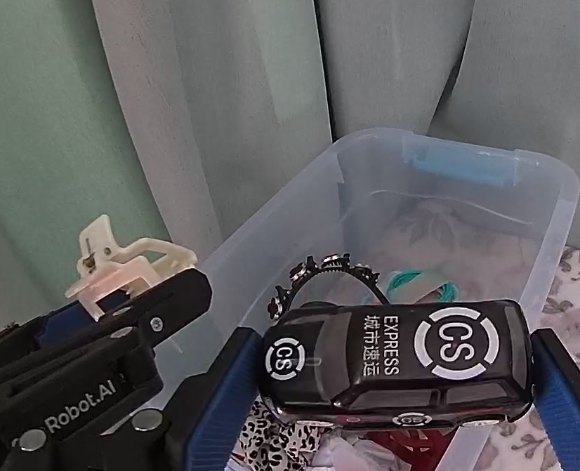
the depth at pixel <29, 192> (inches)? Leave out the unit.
13.0
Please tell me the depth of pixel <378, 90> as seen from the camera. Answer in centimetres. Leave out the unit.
36.8
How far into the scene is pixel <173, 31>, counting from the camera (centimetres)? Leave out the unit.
28.1
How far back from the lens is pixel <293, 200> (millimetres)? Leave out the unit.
344
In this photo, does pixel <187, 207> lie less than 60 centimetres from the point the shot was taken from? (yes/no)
yes
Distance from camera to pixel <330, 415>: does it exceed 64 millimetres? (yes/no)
yes
